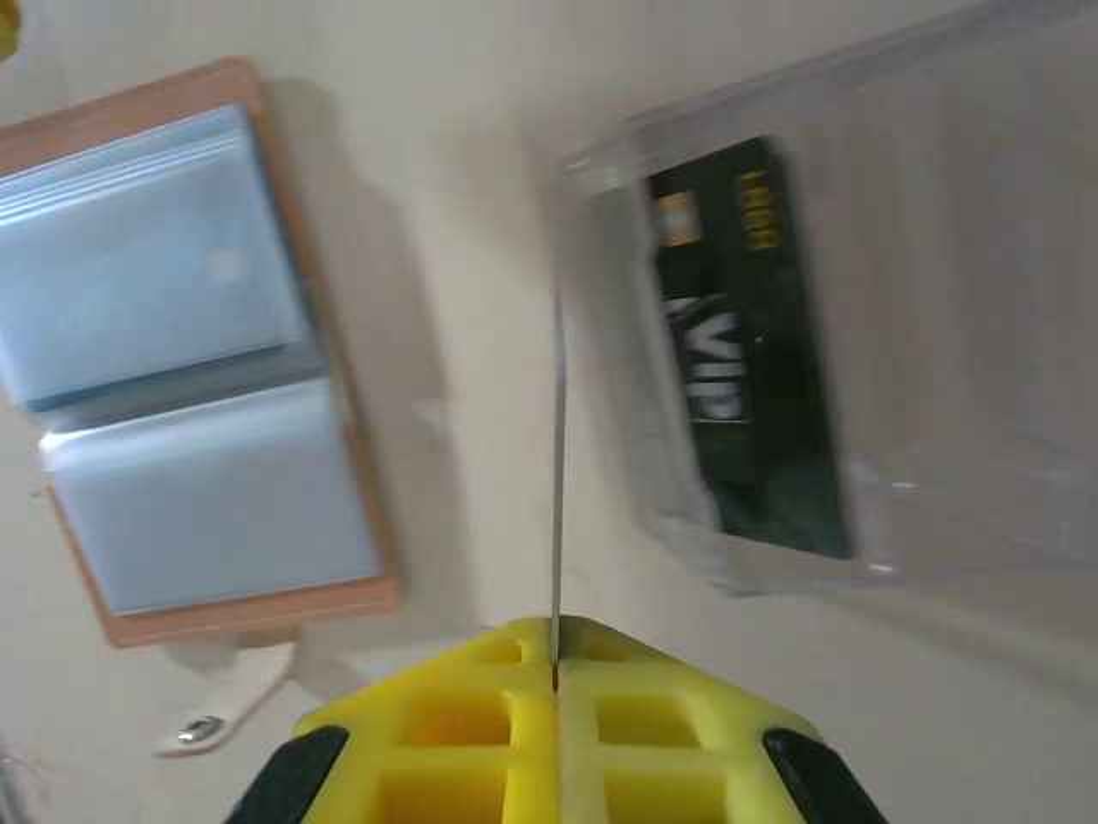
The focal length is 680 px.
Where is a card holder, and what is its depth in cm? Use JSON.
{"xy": [325, 327], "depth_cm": 19.1}
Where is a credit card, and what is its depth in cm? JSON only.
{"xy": [558, 481], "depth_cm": 19.4}
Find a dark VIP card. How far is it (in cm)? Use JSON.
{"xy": [755, 361], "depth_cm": 14.5}
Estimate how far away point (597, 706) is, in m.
0.068
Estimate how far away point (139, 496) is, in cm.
20.0
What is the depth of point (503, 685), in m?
0.071
